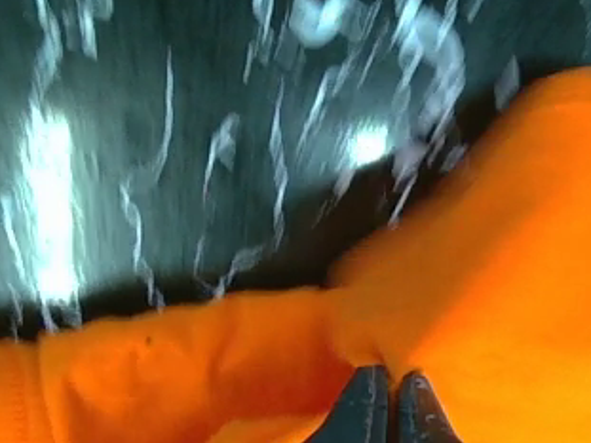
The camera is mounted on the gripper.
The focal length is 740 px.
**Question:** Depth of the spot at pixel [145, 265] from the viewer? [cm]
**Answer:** Roughly 23.8 centimeters.

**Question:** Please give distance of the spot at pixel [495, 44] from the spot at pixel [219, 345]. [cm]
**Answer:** About 12.5 centimeters apart.

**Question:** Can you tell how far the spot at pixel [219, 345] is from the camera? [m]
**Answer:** 0.220 meters or so.

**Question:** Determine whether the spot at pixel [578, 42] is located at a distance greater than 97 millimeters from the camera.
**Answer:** Yes

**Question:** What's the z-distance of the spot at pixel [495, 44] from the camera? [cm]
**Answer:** 23.2 centimeters.

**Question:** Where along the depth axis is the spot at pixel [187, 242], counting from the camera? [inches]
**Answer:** It's 9.4 inches away.

